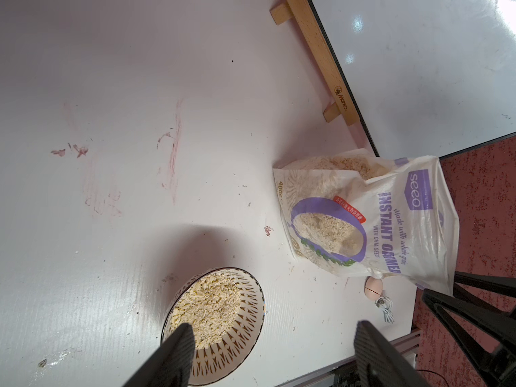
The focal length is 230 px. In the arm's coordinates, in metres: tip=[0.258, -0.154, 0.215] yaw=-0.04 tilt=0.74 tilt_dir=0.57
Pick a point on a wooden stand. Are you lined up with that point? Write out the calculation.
Wooden stand: at (350, 112)
Spot straight below the gripper: (165, 239)
Error right in the image ≈ 0.258 m
Error up in the image ≈ 0.161 m
Image right, in the arm's axes = (cos(yaw), sin(yaw)) = (cos(-0.04), sin(-0.04)) = (0.999, -0.040)
Image up, in the arm's axes = (-sin(yaw), cos(yaw)) = (0.040, 0.999)
Move = error right × image right + error up × image up = 0.258 × (0.999, -0.040) + 0.161 × (0.040, 0.999) = (0.264, 0.151) m
Target = tip + move = (0.258, -0.154) + (0.264, 0.151) = (0.522, -0.003) m
Length of the move = √(0.264² + 0.151²) = 0.304 m
Lined up (within 0.02 m)? 0.304 ≥ 0.02, so no
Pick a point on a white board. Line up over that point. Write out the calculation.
White board: at (459, 73)
Spot straight below the gripper: (165, 239)
Error right in the image ≈ 0.331 m
Error up in the image ≈ 0.196 m
Image right, in the arm's axes = (cos(yaw), sin(yaw)) = (cos(-0.04), sin(-0.04)) = (0.999, -0.040)
Image up, in the arm's axes = (-sin(yaw), cos(yaw)) = (0.040, 0.999)
Move = error right × image right + error up × image up = 0.331 × (0.999, -0.040) + 0.196 × (0.040, 0.999) = (0.339, 0.183) m
Target = tip + move = (0.258, -0.154) + (0.339, 0.183) = (0.597, 0.029) m
Length of the move = √(0.339² + 0.183²) = 0.385 m
Lined up before the move (within 0.02 m)? 0.385 ≥ 0.02, so no
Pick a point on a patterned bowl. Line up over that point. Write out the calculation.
Patterned bowl: at (216, 359)
Spot straight below the gripper: (165, 239)
Error right in the image ≈ 0.041 m
Error up in the image ≈ -0.128 m
Image right, in the arm's axes = (cos(yaw), sin(yaw)) = (cos(-0.04), sin(-0.04)) = (0.999, -0.040)
Image up, in the arm's axes = (-sin(yaw), cos(yaw)) = (0.040, 0.999)
Move = error right × image right + error up × image up = 0.041 × (0.999, -0.040) + (-0.128) × (0.040, 0.999) = (0.036, -0.130) m
Target = tip + move = (0.258, -0.154) + (0.036, -0.130) = (0.294, -0.284) m
Length of the move = √(0.036² + (-0.130)²) = 0.135 m
Lined up before the move (within 0.02 m)? 0.135 ≥ 0.02, so no
